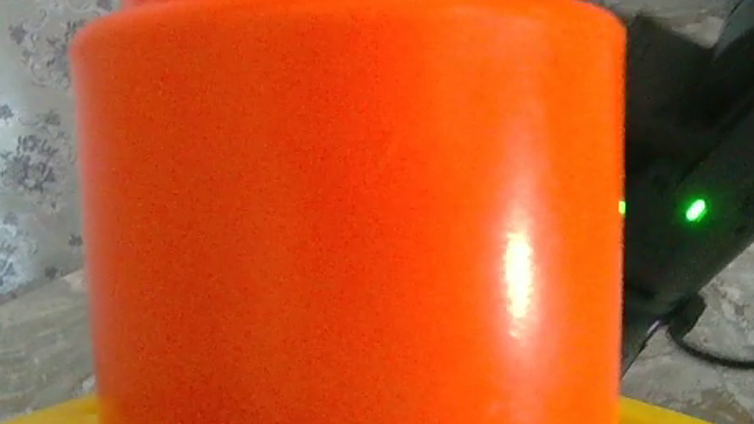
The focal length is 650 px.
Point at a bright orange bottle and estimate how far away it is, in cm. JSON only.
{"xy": [348, 225], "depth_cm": 4.7}
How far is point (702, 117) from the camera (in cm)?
18.7
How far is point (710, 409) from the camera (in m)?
0.39
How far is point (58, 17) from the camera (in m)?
0.41
